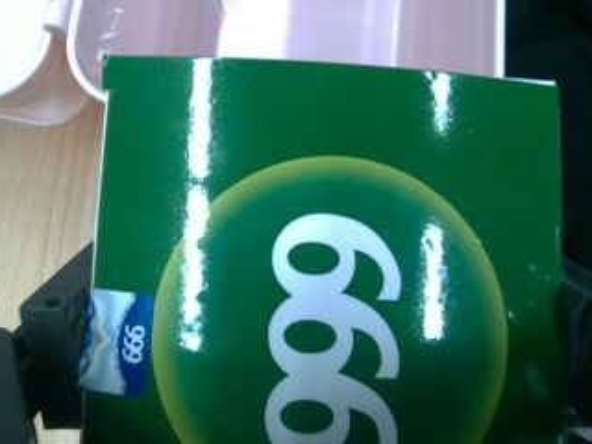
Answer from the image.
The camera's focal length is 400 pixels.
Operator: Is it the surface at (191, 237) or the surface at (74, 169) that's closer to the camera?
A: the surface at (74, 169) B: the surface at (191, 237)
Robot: B: the surface at (191, 237)
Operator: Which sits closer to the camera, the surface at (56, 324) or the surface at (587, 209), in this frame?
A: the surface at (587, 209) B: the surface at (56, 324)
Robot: B: the surface at (56, 324)
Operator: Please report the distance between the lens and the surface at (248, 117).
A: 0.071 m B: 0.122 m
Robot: A: 0.071 m
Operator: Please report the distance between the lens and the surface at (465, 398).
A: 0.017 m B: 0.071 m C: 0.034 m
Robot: B: 0.071 m
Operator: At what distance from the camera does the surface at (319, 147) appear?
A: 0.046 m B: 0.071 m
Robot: B: 0.071 m
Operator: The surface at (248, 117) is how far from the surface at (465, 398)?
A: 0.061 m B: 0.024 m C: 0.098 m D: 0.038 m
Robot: A: 0.061 m
